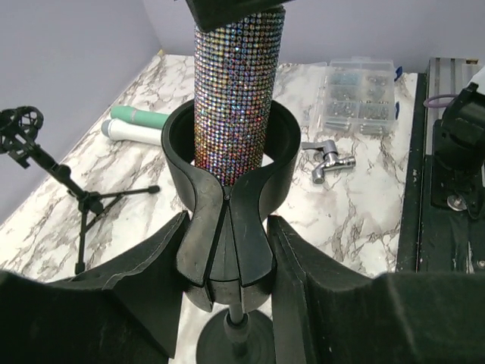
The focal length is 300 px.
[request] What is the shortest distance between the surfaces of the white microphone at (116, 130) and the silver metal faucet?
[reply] About 29.3 cm
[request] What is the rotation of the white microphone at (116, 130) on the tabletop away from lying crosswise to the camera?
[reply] About 16 deg
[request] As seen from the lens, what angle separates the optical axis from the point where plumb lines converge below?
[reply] About 38 deg
